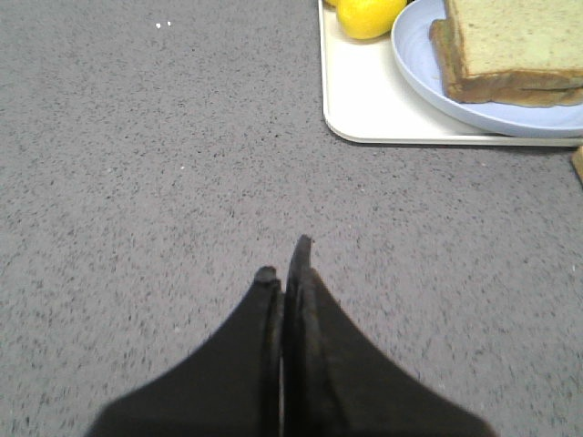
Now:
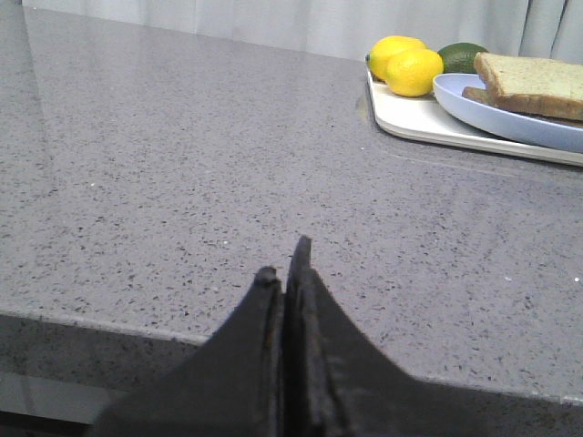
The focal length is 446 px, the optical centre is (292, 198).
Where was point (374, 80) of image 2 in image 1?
[326, 10]
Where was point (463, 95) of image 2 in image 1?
[429, 41]
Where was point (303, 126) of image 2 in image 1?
[243, 146]
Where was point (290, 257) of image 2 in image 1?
hidden
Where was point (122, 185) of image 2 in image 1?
[55, 335]
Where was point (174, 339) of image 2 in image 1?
out of view
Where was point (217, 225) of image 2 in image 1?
hidden
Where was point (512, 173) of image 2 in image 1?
[471, 183]
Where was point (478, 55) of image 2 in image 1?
out of view
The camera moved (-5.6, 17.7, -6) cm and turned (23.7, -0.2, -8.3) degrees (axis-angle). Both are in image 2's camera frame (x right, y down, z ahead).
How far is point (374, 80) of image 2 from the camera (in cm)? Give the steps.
In image 1: (326, 10)
Lens distortion: small
With the camera's turn undone = (326, 10) rotated by (-23.7, 0.2, 8.3) degrees = (337, 210)
Parallax in y = 210 - 80 = 130 px
Pixels from centre = 210 - 198 = 12 px
Depth = (focal length × move down - pixels from centre × move ahead) / parallax = (446 × 17.7 - 12 × (-6)) / 130 = (7894.2 - (-72)) / 130 = 7966.2 / 130 = 61.3 cm
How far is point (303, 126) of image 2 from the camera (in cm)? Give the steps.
In image 1: (243, 146)
Lens distortion: small
With the camera's turn undone = (243, 146) rotated by (-23.7, 0.2, 8.3) degrees = (237, 327)
Parallax in y = 327 - 126 = 201 px
Pixels from centre = 327 - 198 = 129 px
Depth = (focal length × move down - pixels from centre × move ahead) / parallax = (446 × 17.7 - 129 × (-6)) / 201 = (7894.2 - (-774)) / 201 = 8668.2 / 201 = 43.1 cm
